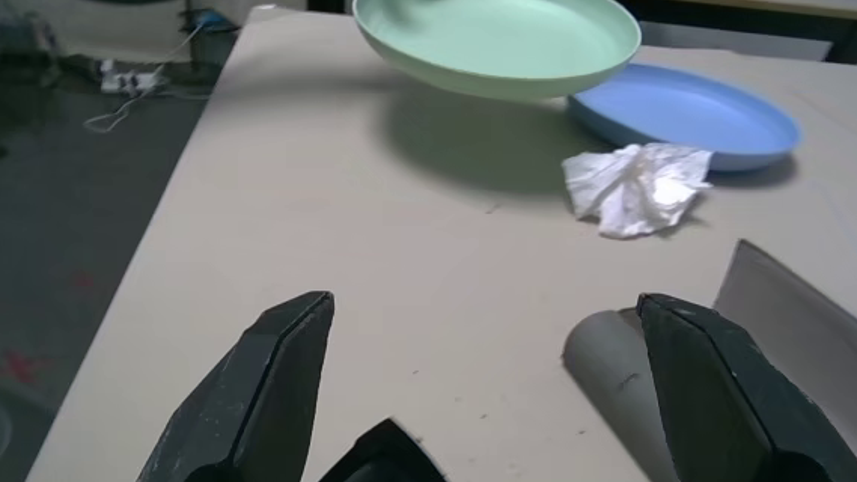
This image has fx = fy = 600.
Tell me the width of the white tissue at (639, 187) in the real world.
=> around 5.4 centimeters
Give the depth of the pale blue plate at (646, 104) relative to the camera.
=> around 53.0 centimeters
